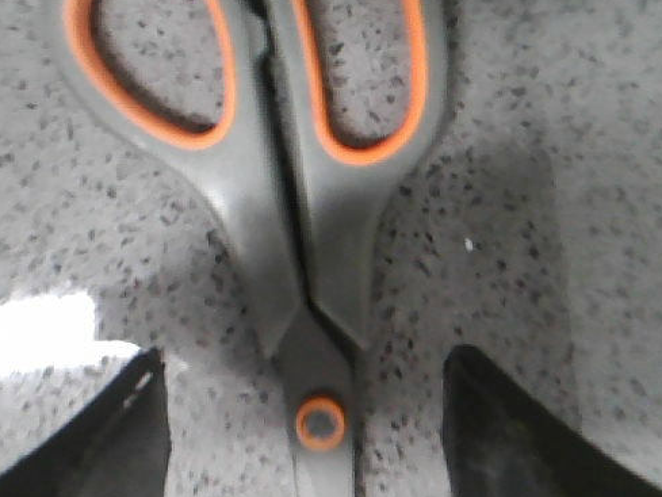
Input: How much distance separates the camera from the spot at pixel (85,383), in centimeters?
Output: 15.4 centimeters
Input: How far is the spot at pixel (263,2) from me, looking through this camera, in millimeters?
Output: 137 millimeters
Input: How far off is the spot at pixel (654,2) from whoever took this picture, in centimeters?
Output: 14.7 centimeters
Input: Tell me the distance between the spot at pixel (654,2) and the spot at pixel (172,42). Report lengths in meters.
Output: 0.106 meters
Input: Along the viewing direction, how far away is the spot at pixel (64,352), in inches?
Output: 6.0 inches
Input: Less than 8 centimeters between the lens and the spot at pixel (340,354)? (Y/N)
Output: N
